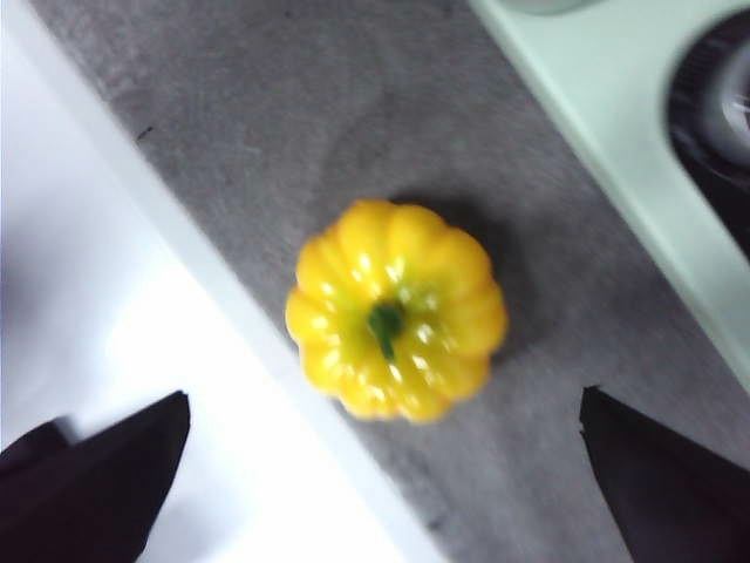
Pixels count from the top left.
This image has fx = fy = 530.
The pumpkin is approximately 7 cm in width.
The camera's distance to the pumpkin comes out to 18 cm.
